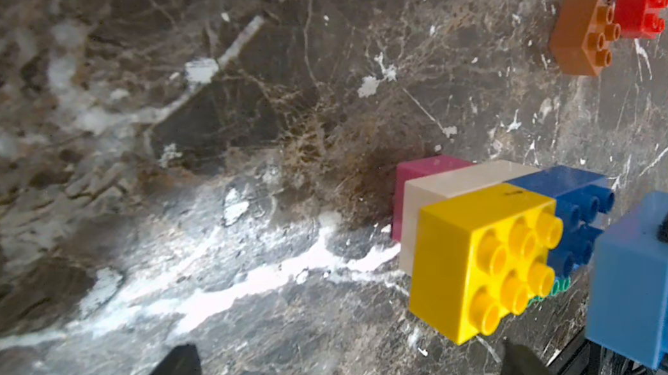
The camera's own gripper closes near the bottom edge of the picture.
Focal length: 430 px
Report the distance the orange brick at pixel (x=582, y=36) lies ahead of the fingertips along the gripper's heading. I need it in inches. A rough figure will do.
approx. 7 in
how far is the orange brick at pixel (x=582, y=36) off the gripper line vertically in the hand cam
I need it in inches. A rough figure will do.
up by 1 in
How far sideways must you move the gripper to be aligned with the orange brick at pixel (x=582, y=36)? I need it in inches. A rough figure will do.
right by 5 in
